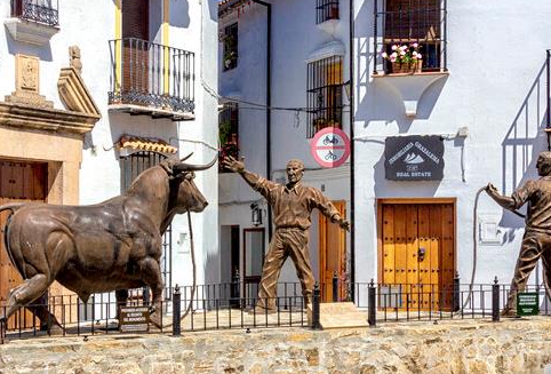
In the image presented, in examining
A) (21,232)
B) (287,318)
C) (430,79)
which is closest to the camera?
(21,232)

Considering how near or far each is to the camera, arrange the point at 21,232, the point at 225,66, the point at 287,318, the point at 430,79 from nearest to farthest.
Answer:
1. the point at 21,232
2. the point at 287,318
3. the point at 430,79
4. the point at 225,66

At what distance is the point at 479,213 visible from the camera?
17.0m

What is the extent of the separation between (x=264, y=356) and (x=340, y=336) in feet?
3.25

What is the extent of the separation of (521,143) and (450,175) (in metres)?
1.19

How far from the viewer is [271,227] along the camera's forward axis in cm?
1855

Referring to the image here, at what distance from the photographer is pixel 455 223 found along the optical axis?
17.2 metres

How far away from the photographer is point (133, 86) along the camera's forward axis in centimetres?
1543

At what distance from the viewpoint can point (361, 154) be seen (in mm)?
17622

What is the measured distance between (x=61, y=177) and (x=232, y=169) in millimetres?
2453

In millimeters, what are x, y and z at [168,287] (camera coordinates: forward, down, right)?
(16034, 1457, -1548)

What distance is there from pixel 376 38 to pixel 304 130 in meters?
2.19

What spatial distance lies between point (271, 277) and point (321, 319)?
1856mm

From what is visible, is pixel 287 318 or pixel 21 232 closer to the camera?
pixel 21 232

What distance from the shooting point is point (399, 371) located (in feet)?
42.1

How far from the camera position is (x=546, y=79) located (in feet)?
54.6

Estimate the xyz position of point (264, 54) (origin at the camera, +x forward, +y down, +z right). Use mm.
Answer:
(19631, -2347, -192)

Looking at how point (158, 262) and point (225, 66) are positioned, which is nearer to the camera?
point (158, 262)

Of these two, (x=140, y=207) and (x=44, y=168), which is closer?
(x=140, y=207)

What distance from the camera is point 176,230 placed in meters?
16.4

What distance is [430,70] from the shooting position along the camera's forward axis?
1742 centimetres

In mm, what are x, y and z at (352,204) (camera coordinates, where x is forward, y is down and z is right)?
(17633, 272, 1225)

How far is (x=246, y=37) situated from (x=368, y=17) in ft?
10.6
